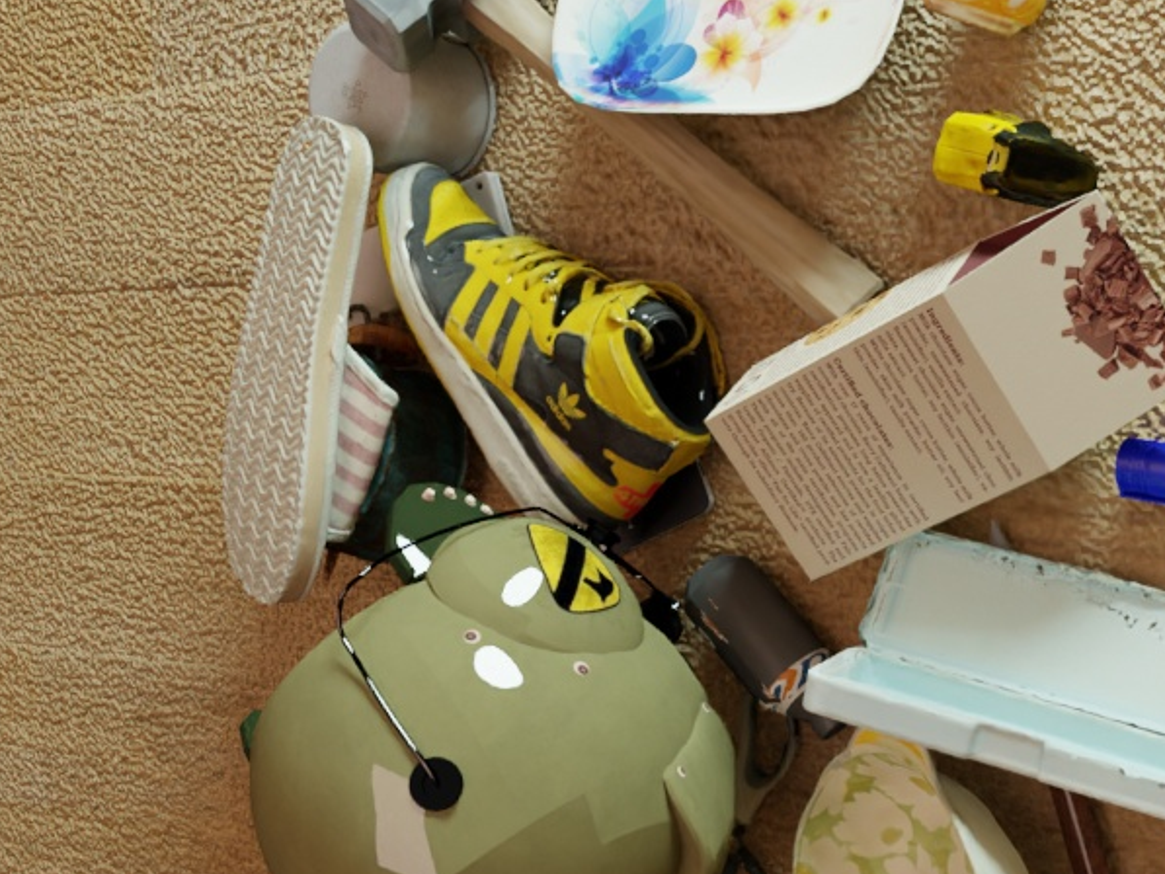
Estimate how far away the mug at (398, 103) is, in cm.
99.7
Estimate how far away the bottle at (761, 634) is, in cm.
93.5
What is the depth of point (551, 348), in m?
0.904
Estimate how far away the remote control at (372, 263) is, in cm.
104.8
